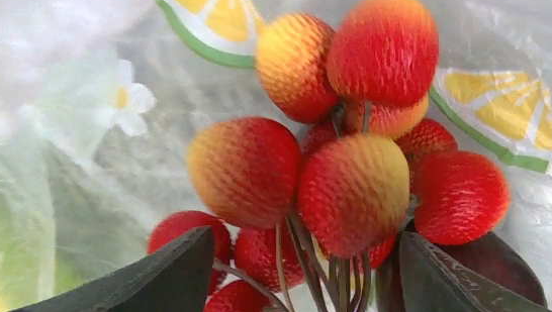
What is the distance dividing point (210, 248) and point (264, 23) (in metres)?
0.137

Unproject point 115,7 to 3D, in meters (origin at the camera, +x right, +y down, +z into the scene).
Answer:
(-0.087, -0.081, 0.256)

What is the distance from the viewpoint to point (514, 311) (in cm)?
7.4

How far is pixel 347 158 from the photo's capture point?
13.0cm

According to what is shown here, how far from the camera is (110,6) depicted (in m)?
0.257

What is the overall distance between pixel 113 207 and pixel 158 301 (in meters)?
0.180

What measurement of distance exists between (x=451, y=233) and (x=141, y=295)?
4.20 inches

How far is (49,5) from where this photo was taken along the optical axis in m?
0.265

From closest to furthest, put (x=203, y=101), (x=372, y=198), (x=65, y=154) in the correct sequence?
(x=372, y=198), (x=203, y=101), (x=65, y=154)

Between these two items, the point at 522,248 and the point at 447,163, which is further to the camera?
the point at 522,248

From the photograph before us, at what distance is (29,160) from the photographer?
0.909ft

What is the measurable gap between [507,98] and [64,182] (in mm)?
254

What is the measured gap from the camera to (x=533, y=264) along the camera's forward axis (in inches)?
8.47

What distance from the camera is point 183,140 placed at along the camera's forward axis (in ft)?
0.833

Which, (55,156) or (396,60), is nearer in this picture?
(396,60)

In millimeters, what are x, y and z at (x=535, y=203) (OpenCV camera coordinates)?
(136, 24, 213)

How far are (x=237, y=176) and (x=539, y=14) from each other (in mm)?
175

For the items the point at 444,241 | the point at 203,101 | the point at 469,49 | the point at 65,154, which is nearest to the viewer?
the point at 444,241

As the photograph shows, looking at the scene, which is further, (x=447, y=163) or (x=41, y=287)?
(x=41, y=287)

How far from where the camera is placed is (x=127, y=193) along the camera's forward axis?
264 mm

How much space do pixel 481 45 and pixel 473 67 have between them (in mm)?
11

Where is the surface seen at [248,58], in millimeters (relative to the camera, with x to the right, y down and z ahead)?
(-14, -52, 242)

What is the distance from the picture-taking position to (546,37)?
8.13 inches
